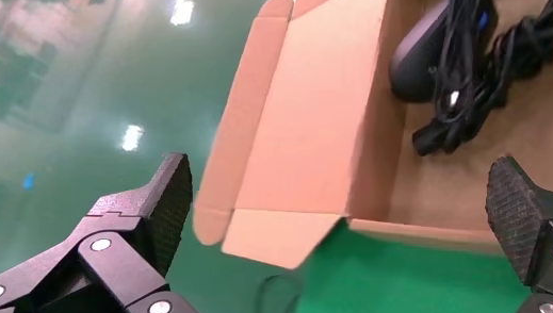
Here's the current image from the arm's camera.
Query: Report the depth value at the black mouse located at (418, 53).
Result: Approx. 0.326 m.
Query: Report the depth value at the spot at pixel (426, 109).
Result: Approx. 0.361 m.
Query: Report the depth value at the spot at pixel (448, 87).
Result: Approx. 0.310 m.
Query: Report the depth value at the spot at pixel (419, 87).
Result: Approx. 0.338 m.
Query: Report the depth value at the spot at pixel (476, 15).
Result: Approx. 0.298 m.
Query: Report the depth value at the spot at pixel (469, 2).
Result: Approx. 0.297 m.
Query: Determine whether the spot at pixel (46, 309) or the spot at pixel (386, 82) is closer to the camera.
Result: The spot at pixel (46, 309).
